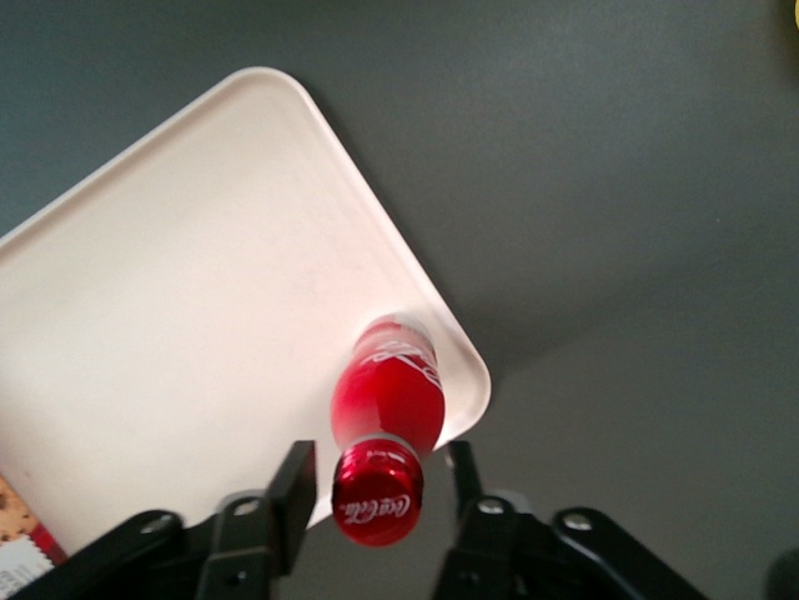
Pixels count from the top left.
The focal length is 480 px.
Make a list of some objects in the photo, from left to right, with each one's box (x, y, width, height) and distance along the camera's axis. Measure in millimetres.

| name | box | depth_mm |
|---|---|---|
| white plastic tray | [0, 68, 489, 483] | 312 |
| red Coca-Cola bottle | [331, 315, 113, 231] | 182 |

